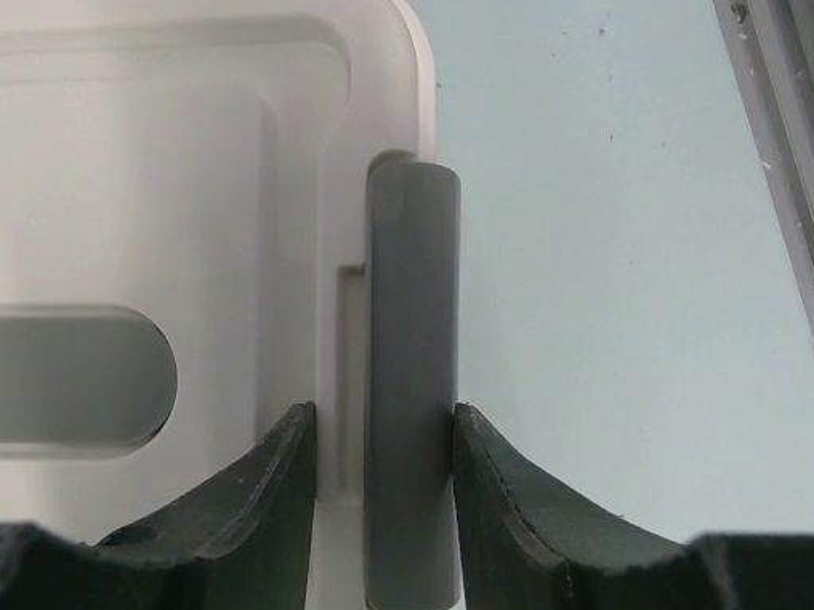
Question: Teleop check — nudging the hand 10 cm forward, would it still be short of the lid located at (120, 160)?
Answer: No.

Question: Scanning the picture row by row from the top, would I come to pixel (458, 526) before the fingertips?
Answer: No.

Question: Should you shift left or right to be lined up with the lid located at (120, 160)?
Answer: Going by the photo, left.

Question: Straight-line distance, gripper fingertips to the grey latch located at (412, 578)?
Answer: That's about 3.7 cm.

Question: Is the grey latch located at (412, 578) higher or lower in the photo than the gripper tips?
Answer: In the photo, the grey latch located at (412, 578) appears lower than the gripper tips.

